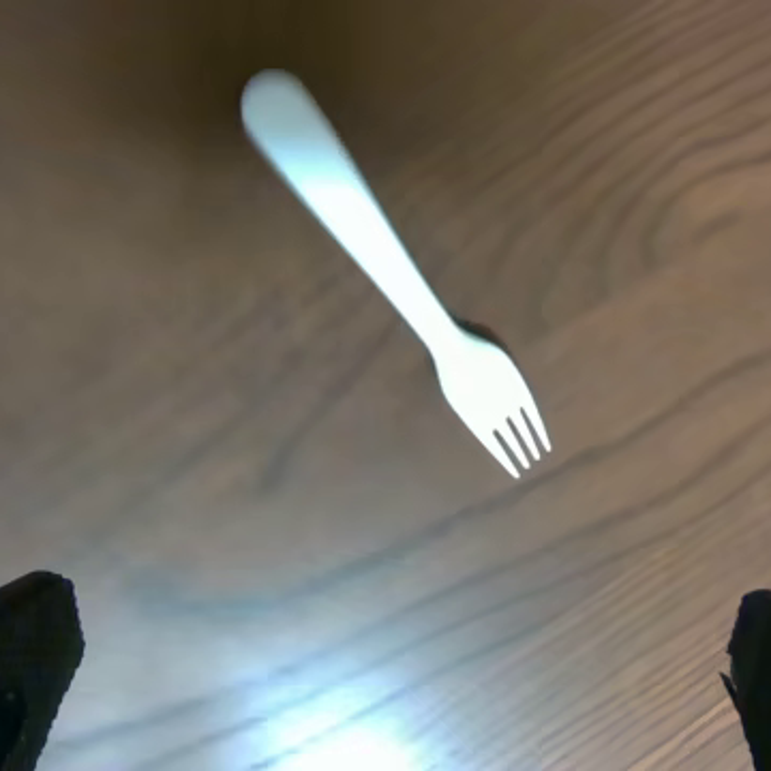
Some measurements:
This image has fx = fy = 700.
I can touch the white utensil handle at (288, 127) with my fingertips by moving 0.04 meters left, 0.05 meters up and 0.17 meters forward.
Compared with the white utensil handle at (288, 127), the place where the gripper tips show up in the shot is lower.
